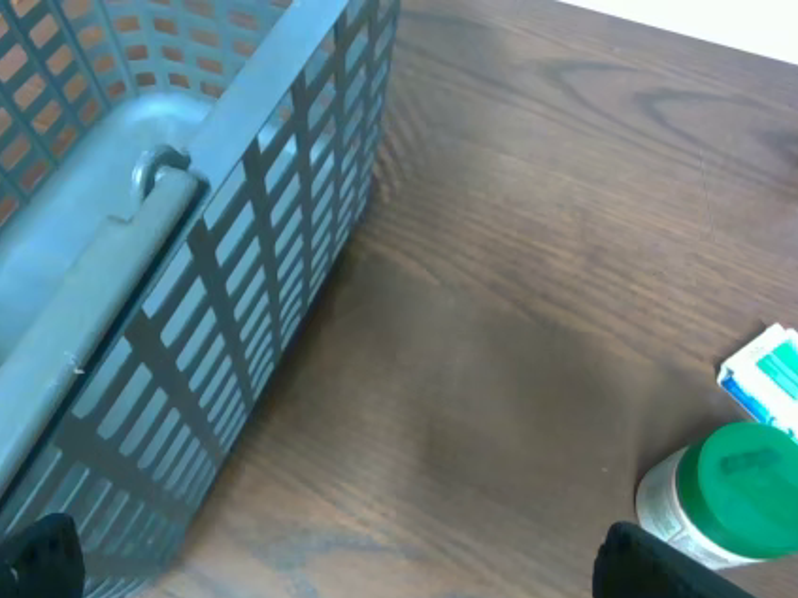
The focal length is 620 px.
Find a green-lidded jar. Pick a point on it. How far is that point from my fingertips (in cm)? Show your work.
Where the fingertips would meet: pixel (334, 557), depth ~ 9.5 cm
Green-lidded jar: pixel (736, 498), depth ~ 29.8 cm
Ahead = object depth - fingertip depth = 29.8 - 9.5 = 20.3 cm
Right of the fingertips ~ 19.5 cm
Down from the fingertips ~ 4.4 cm
Total distance = sqrt(ahead**2 + right**2 + down**2) = sqrt(20.3**2 + 19.5**2 + 4.4**2) = 28.5 cm
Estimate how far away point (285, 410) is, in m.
0.415
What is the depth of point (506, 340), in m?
0.431
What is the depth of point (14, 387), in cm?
13.3
